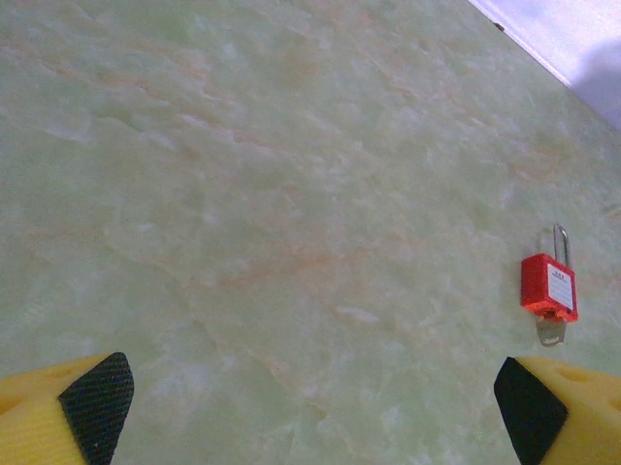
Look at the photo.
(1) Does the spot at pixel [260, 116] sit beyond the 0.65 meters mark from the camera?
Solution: No
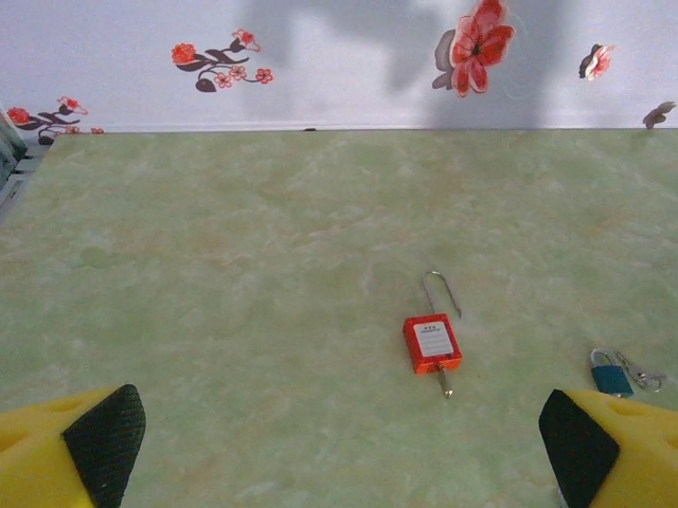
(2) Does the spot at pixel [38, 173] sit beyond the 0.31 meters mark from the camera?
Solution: Yes
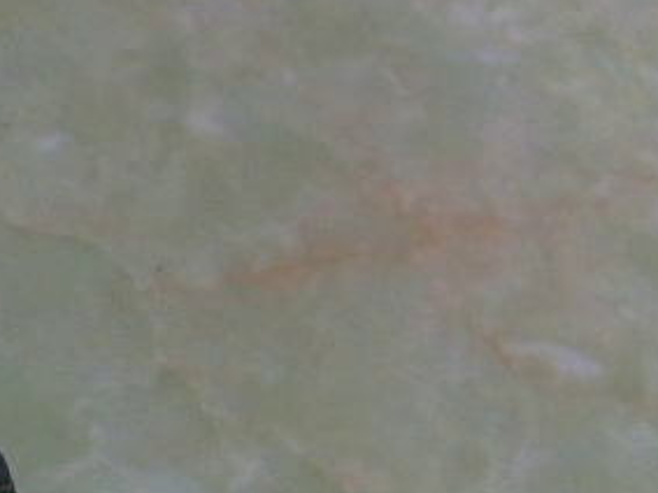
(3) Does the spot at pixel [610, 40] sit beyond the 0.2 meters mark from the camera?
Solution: Yes
